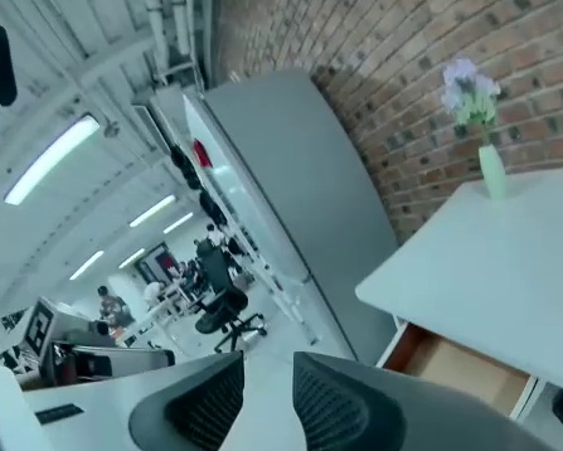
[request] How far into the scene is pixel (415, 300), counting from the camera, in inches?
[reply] 11.1 in
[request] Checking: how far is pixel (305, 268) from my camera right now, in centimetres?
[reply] 76.6 cm
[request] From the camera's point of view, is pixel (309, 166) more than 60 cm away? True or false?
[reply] True
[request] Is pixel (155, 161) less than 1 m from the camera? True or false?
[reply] False
